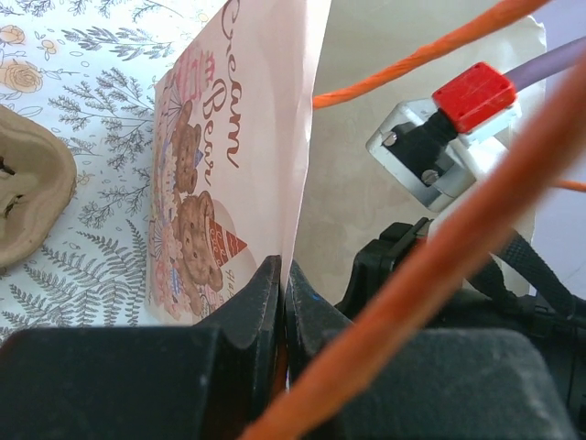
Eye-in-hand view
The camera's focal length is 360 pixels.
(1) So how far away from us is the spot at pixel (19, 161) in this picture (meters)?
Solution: Roughly 0.265 m
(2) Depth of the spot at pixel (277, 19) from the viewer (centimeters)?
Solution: Roughly 14.1 cm
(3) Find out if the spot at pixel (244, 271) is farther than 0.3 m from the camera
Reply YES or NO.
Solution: NO
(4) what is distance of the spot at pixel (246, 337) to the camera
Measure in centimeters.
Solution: Roughly 7.0 cm
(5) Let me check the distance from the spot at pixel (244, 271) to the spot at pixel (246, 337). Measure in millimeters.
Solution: Roughly 93 mm
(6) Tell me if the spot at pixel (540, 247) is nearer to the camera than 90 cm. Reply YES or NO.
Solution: YES
